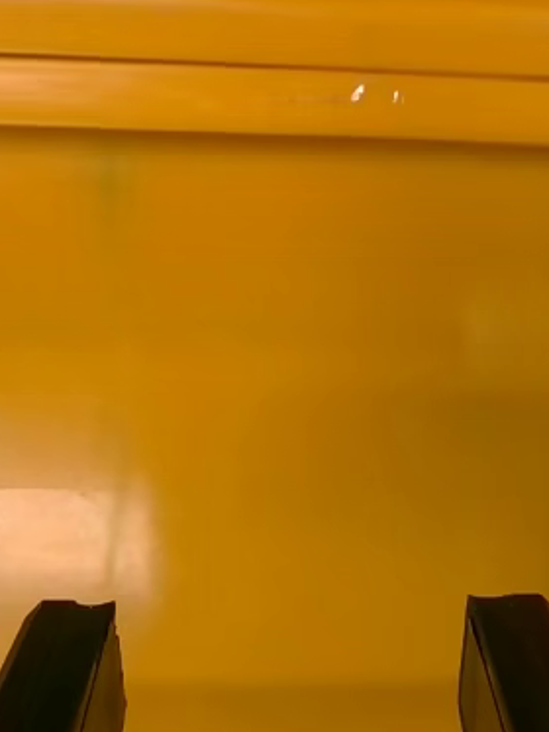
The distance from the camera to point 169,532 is 29.7 centimeters.
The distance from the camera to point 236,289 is 25.7 centimeters.
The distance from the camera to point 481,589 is 31.4 centimeters.
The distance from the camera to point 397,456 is 28.7 centimeters.
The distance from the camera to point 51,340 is 26.2 centimeters.
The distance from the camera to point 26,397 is 27.1 centimeters.
